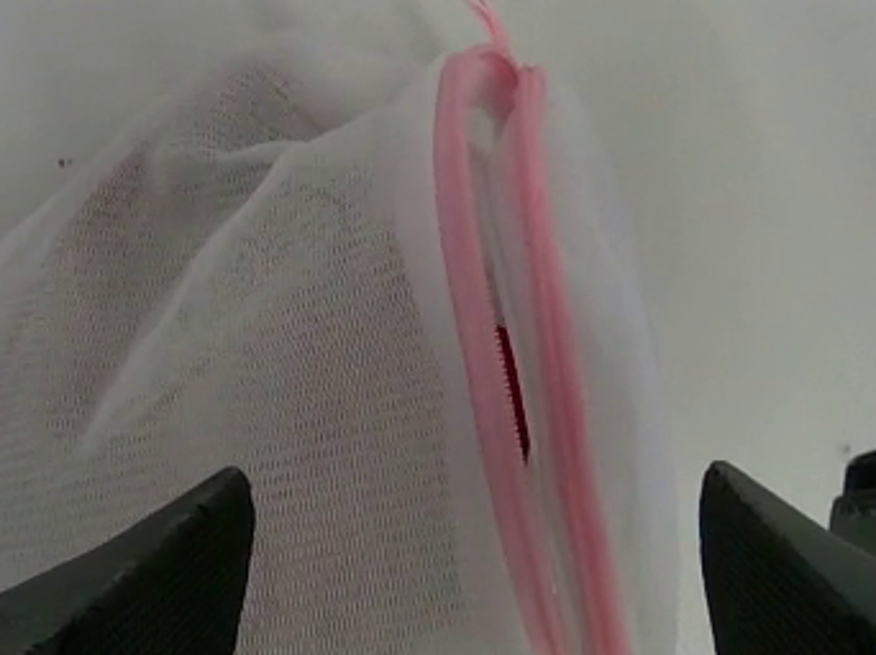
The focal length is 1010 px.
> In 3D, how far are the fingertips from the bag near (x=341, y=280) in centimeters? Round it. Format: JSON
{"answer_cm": 5}
